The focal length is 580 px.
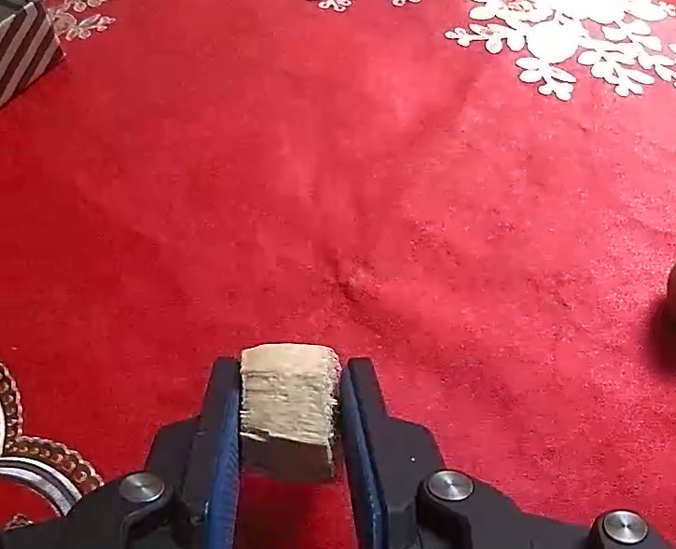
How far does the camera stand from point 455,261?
170 mm

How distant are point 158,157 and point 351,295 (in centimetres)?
9.1

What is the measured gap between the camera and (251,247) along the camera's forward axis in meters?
0.176

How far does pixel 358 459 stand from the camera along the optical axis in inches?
3.59

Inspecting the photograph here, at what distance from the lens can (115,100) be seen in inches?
8.60

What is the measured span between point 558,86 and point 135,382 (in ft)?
0.613

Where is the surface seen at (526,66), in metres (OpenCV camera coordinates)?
(0.078, -0.083, 0.215)

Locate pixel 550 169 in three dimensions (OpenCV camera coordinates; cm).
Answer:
(7.4, -3.5, 18.7)

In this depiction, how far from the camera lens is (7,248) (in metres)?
0.180

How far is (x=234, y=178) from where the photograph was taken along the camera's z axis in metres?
0.192

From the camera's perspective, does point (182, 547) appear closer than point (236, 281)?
Yes

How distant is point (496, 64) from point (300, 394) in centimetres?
16.9

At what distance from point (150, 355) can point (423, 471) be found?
0.097m

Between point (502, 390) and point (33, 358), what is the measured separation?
0.137 m

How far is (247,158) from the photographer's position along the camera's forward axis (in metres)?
0.196

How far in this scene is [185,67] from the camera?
0.745 feet

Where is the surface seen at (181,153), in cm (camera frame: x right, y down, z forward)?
(-5.6, -4.4, 19.9)

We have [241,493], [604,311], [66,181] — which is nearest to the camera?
[241,493]

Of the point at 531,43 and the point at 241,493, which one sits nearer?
the point at 241,493

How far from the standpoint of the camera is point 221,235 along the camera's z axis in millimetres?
179

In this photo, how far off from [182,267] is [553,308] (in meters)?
0.112

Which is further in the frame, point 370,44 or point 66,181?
point 370,44

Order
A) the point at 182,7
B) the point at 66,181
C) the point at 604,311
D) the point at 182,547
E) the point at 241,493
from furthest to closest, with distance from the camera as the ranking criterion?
the point at 182,7, the point at 66,181, the point at 604,311, the point at 241,493, the point at 182,547
